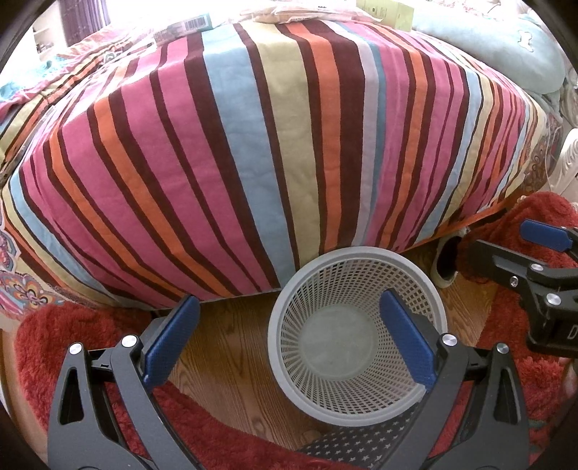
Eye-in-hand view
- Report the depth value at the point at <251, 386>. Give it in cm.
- Approximately 38.2 centimeters
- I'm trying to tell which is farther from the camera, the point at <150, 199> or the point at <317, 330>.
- The point at <317, 330>
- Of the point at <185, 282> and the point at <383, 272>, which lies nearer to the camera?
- The point at <185, 282>
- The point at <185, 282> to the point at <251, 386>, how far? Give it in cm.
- Approximately 29.1 centimeters
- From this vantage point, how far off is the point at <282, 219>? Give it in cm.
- Approximately 21.3 centimeters
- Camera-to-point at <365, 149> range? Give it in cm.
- Approximately 17.8 centimeters
